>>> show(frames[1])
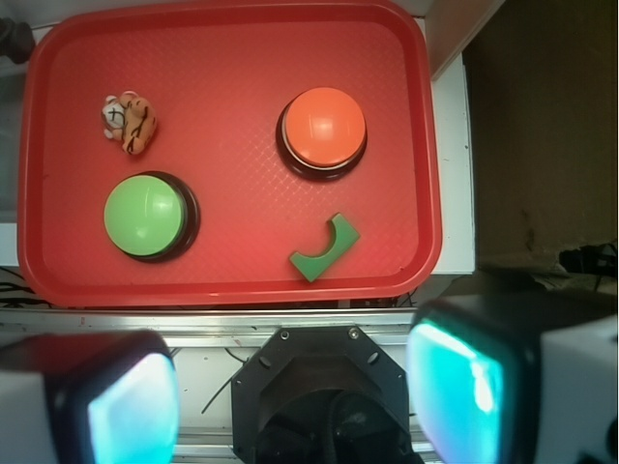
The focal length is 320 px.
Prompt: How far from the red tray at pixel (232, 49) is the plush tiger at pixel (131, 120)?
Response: ~12.4 cm

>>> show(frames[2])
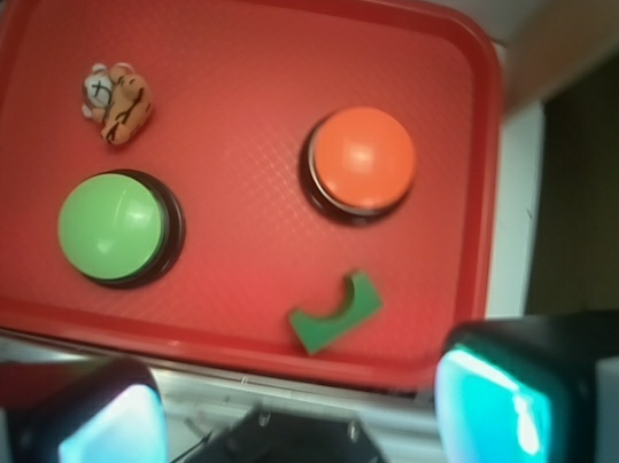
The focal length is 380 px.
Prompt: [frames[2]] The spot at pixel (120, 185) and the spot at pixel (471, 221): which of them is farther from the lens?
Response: The spot at pixel (471, 221) is further away.

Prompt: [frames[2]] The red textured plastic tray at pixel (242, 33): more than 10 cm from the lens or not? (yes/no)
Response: yes

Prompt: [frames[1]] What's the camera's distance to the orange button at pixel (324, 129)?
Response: Close to 28.2 cm.

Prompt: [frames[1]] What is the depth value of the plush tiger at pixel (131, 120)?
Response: Its depth is about 28.1 cm.

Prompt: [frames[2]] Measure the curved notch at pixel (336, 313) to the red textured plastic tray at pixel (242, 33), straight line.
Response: Best guess: 23.0 cm.

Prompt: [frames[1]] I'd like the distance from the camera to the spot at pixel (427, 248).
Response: The camera is 30.5 cm from the spot at pixel (427, 248).

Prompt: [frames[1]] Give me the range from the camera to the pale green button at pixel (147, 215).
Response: Roughly 27.2 cm.

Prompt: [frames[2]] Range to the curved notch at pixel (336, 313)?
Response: Roughly 27.5 cm from the viewpoint.

